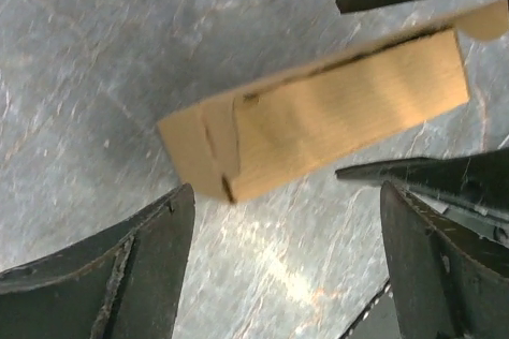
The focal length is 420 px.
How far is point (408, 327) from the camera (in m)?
0.114
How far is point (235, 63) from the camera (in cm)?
30.6
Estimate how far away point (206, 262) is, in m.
0.283
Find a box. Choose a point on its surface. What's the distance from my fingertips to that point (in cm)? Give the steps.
Where the fingertips would meet: at (285, 196), depth ≈ 14.9 cm
Box: at (258, 135), depth ≈ 20.5 cm
Forward = object depth − fingertip depth = 20.5 − 14.9 = 5.6 cm
Right of the fingertips ≈ -1.4 cm
Down from the fingertips ≈ -2.2 cm
Straight-line distance = √(forward² + right² + down²) = √(5.6² + (-1.4)² + (-2.2)²) = 6.2 cm
